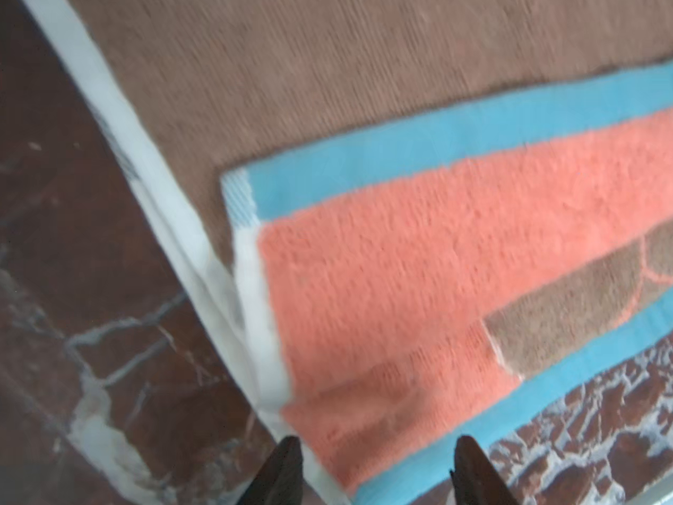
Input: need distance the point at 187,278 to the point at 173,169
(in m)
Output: Roughly 0.025 m.
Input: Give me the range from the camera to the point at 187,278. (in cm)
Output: Roughly 9.3 cm.
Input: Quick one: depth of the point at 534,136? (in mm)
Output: Roughly 87 mm.
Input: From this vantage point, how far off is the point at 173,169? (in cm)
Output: Roughly 8.5 cm.
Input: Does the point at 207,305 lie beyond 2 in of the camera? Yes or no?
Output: Yes.
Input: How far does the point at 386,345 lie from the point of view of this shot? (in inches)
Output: Roughly 3.7 in.
